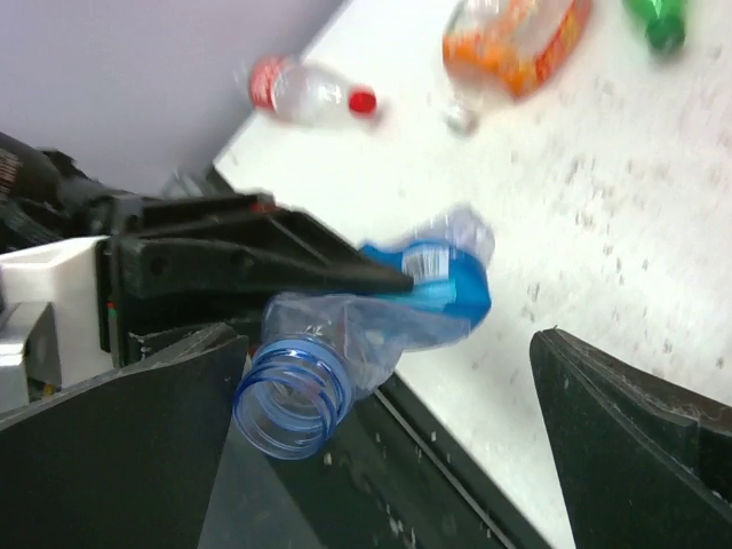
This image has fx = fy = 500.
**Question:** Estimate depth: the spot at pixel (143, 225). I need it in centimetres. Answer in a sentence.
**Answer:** In camera coordinates, the spot at pixel (143, 225) has a depth of 20.9 centimetres.

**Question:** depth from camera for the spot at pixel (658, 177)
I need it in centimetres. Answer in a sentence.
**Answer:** Looking through the camera, the spot at pixel (658, 177) is about 42.0 centimetres away.

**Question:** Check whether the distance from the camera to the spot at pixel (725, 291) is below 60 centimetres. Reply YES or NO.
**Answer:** YES

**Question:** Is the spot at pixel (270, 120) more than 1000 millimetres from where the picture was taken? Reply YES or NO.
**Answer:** NO

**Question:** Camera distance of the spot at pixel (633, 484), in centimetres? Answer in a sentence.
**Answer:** The camera sees the spot at pixel (633, 484) at a depth of 8.4 centimetres.

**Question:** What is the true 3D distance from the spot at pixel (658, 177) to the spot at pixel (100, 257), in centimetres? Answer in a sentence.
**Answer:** The Euclidean distance from the spot at pixel (658, 177) to the spot at pixel (100, 257) measures 43.0 centimetres.

